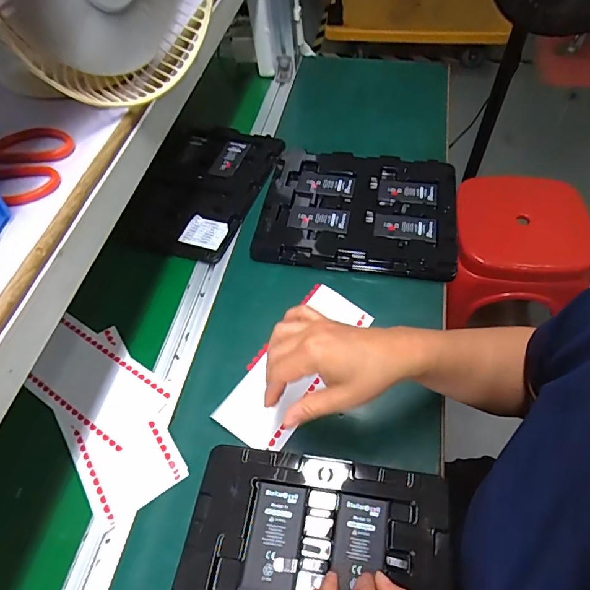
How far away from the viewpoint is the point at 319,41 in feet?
7.52

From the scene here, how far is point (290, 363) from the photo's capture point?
34.5cm

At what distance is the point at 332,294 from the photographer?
1.793 feet

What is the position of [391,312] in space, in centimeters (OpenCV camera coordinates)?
(13.4, 2.5, 58.2)

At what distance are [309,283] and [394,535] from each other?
0.32 m

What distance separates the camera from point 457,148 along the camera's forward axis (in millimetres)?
1154

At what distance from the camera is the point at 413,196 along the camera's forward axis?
0.63m

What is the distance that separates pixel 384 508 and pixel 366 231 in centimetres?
36.7

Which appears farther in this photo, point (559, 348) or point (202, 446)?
point (202, 446)

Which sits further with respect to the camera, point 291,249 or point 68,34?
point 291,249

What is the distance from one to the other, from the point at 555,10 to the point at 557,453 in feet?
2.96

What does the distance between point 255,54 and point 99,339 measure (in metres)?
0.61

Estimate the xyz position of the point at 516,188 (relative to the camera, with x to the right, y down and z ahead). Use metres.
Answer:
(0.506, -0.242, 0.953)

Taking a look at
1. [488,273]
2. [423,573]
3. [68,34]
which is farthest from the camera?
[488,273]

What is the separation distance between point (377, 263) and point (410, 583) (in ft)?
1.18

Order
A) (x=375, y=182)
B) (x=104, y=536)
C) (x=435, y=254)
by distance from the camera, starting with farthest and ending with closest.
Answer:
(x=375, y=182) > (x=435, y=254) > (x=104, y=536)

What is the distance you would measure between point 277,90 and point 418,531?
31.18 inches

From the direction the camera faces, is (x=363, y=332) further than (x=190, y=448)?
No

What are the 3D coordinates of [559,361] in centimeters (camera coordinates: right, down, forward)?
(18.6, 4.7, 28.7)

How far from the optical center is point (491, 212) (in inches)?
37.96

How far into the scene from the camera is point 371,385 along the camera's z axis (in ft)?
1.11

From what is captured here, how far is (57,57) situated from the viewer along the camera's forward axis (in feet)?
1.25

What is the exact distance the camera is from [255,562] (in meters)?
0.35
